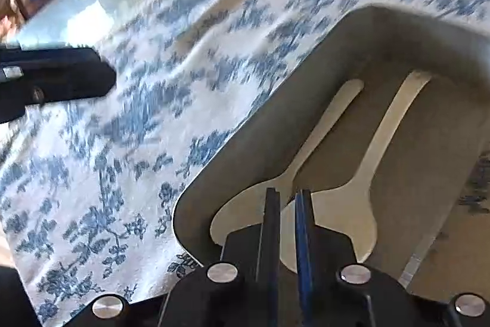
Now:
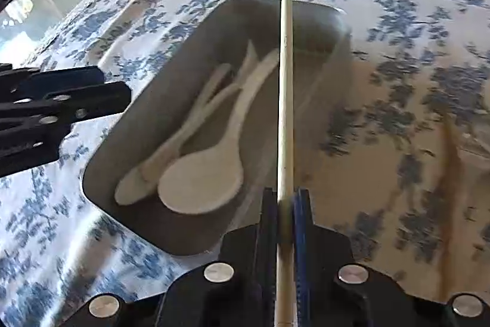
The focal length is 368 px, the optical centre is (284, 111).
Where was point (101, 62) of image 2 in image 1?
[191, 54]
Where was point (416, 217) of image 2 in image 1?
out of view
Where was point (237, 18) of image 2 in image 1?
[373, 27]
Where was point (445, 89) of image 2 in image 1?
out of view
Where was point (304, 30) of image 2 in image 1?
[448, 53]
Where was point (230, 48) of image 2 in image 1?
[361, 61]
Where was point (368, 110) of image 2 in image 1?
out of view
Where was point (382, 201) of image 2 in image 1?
out of view
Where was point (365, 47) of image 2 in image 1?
out of view
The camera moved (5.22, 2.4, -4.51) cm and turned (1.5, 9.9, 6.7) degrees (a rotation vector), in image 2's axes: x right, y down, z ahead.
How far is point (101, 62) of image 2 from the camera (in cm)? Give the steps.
In image 1: (191, 54)
Lens distortion: too large to triangulate
Depth ≈ 39.3 cm
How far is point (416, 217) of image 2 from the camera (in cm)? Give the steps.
In image 1: out of view, so can't triangulate
Depth ≈ 21.3 cm
